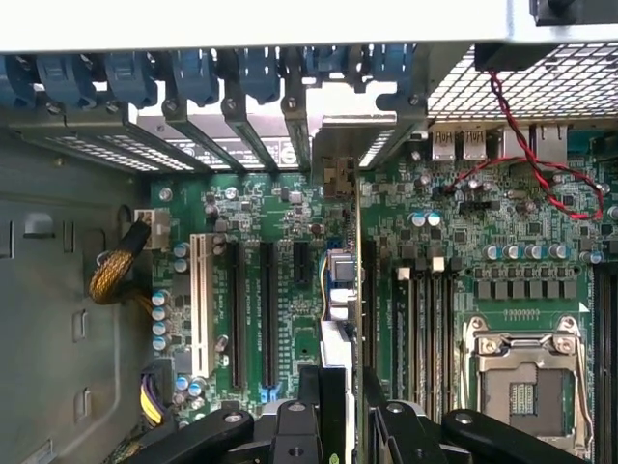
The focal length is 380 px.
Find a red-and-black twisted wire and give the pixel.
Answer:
(526, 159)

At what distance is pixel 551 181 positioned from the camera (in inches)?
8.81

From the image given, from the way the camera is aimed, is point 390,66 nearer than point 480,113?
Yes

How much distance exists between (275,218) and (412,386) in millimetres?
134

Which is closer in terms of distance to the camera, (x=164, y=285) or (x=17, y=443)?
(x=17, y=443)

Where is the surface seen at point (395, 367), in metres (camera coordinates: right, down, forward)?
(0.054, 0.082, 0.236)

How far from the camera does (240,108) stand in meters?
0.128

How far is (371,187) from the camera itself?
23.7 centimetres

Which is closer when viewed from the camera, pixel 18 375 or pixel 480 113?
pixel 18 375

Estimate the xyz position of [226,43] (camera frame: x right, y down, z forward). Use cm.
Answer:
(-1.9, -4.4, 8.7)

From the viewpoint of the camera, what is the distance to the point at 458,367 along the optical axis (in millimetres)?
235

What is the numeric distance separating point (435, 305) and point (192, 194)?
0.167 metres

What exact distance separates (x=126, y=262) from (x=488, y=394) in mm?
221

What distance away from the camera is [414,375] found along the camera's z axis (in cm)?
23.5

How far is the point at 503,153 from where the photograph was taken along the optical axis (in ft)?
0.682

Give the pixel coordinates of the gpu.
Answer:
(337,330)

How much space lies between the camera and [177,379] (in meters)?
0.234

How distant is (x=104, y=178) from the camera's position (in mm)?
203

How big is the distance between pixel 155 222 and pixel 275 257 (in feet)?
0.241
